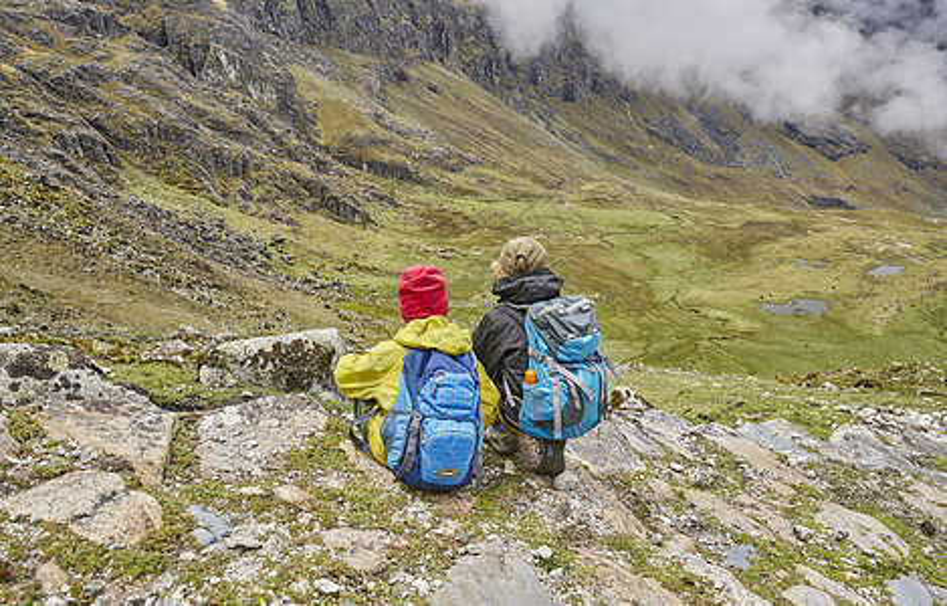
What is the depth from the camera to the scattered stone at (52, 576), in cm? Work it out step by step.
Opposite edges: (36, 577), (69, 577)
Physical span parallel to the image plane ~ 30.7 cm
Apparent span = 69 - 36 = 33 px
Focal length ~ 430 px
Depth = focal length * physical span / apparent span = 430 * 30.7 / 33 = 400.0 cm
